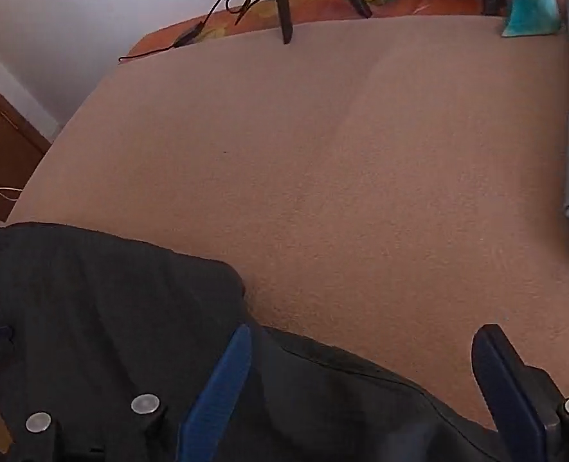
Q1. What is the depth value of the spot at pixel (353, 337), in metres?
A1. 0.212 m.

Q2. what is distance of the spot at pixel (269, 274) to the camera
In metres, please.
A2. 0.256 m.

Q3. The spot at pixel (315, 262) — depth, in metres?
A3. 0.246 m.

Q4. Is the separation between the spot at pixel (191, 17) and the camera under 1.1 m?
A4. Yes.

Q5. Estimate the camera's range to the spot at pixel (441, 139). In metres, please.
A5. 0.253 m.

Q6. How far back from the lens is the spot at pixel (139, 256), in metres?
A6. 0.304 m.

